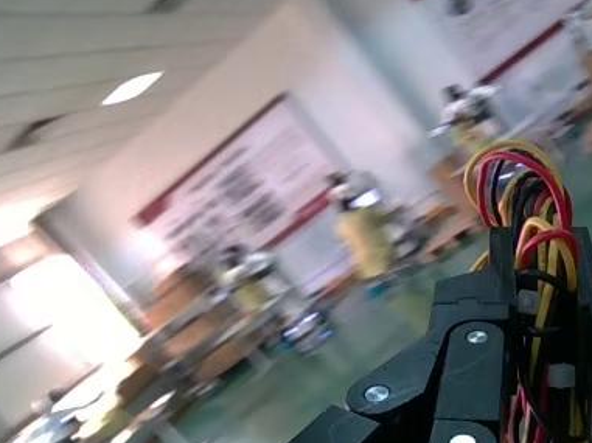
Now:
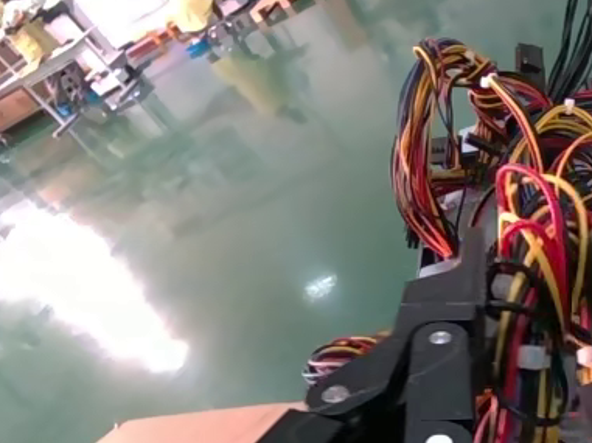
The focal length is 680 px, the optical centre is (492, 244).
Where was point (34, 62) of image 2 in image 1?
[249, 316]
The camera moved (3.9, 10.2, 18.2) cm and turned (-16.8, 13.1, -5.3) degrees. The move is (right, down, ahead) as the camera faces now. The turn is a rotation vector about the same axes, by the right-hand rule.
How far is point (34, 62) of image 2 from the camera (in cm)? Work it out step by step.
In image 1: (249, 316)
Lens distortion: small
Without the rotation = (249, 316) rotated by (16.8, -13.1, 5.3) degrees = (50, 76)
Shift in x = 50 − 34 = 16 px
Pixels from centre = 50 − 492 = -442 px
Depth = (focal length × move right − pixels from centre × move ahead) / shift = (680 × 3.9 − (-442) × 18.2) / 16 = (2652 − (-8044.4)) / 16 = 10696.4 / 16 = 668.5 cm
